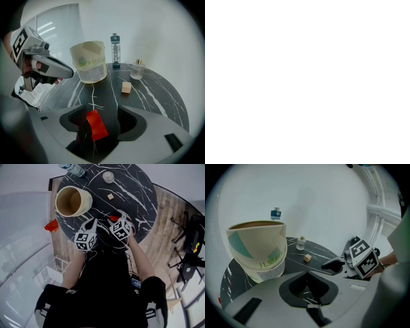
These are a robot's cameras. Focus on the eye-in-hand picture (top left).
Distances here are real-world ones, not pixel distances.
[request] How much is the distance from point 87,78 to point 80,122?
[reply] 18.9 centimetres
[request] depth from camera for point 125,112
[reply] 6.7 centimetres
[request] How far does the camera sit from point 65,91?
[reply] 21.9 centimetres
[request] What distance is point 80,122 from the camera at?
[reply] 5.8 centimetres
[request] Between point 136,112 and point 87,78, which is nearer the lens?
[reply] point 136,112
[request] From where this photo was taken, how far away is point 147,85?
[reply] 17.5 centimetres
